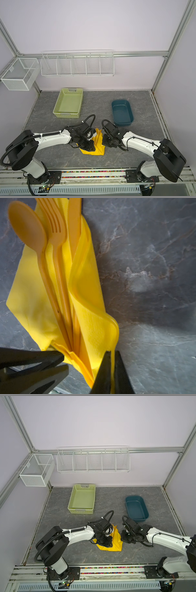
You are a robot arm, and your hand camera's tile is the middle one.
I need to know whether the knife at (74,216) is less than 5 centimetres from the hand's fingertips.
Nope

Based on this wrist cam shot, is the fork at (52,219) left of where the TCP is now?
Yep

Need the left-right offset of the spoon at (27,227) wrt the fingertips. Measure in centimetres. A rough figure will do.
It comes to 9 centimetres left.

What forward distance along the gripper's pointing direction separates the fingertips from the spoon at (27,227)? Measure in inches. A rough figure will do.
Roughly 3 inches.

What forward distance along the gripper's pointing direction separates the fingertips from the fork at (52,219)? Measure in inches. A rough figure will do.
Around 3 inches forward.

